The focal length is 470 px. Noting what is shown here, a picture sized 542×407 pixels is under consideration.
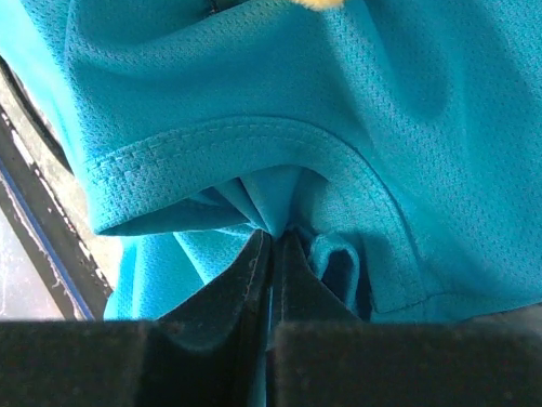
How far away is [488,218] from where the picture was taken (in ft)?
0.319

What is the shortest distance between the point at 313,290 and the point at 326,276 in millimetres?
37

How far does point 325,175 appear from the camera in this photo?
0.404 feet

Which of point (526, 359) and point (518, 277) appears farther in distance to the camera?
point (518, 277)

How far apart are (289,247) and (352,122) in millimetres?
36

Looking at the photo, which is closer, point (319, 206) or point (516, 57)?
point (516, 57)

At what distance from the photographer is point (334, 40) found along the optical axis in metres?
0.100

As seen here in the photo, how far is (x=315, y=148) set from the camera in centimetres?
11.8

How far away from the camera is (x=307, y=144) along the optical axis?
0.117m

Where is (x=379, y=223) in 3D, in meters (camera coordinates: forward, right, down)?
(0.121, 0.028, 0.005)

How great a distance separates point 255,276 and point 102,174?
3.8 centimetres

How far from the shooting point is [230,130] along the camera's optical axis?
0.103 meters

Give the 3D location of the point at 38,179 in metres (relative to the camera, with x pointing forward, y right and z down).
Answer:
(0.343, -0.166, -0.018)

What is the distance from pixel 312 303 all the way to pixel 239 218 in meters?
0.051

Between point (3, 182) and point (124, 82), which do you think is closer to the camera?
point (124, 82)

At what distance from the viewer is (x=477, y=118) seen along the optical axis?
95 mm

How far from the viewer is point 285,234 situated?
137 millimetres
